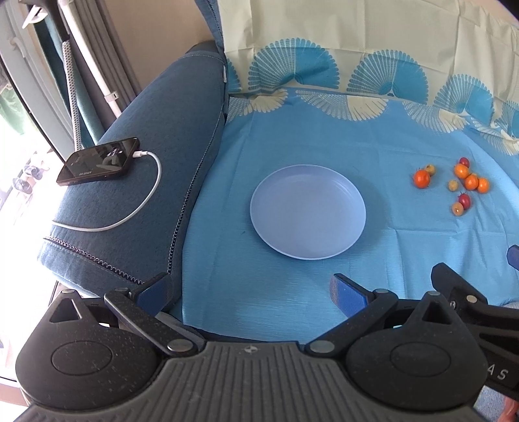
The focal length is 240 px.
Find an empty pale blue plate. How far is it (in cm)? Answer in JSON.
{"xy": [307, 211], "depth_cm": 41.5}
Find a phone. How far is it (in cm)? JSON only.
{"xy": [99, 161], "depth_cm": 31.2}
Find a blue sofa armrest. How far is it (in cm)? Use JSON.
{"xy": [175, 146], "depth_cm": 39.8}
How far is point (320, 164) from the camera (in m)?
0.48
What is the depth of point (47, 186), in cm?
90.5
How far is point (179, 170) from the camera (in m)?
0.40
